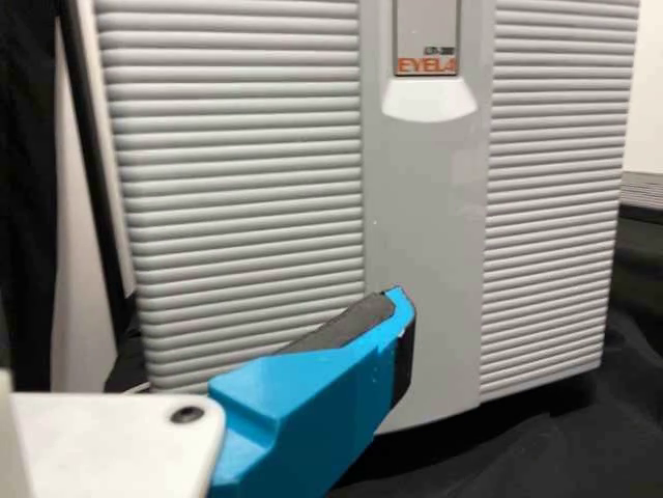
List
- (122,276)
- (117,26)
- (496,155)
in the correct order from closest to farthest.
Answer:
1. (117,26)
2. (496,155)
3. (122,276)

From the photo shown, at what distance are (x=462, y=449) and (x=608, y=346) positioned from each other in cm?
17.1

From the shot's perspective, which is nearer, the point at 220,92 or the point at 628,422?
the point at 220,92

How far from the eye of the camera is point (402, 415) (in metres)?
0.301

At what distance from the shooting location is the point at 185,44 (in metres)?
0.219

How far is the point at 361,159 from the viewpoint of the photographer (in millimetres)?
257

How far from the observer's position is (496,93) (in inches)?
10.90

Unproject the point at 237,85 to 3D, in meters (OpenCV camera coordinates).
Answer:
(-0.045, -0.078, 0.230)

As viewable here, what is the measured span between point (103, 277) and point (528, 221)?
84.8cm

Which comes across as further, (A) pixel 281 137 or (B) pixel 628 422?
(B) pixel 628 422

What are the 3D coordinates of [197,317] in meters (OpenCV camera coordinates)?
(-0.070, 0.039, 0.250)

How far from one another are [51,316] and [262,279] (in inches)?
31.21

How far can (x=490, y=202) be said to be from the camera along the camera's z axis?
11.46 inches

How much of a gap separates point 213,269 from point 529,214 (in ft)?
0.661

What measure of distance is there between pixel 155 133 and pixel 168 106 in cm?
1.4

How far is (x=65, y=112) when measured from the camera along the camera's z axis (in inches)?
32.69

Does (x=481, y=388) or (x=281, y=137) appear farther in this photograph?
(x=481, y=388)

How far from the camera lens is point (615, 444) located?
32.6 centimetres

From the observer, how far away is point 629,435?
13.11 inches

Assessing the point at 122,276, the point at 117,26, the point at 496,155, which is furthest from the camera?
the point at 122,276

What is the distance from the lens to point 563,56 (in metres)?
0.286

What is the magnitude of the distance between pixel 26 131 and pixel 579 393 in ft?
2.909

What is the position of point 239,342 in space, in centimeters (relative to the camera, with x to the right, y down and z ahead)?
(-4.9, 5.4, 25.9)
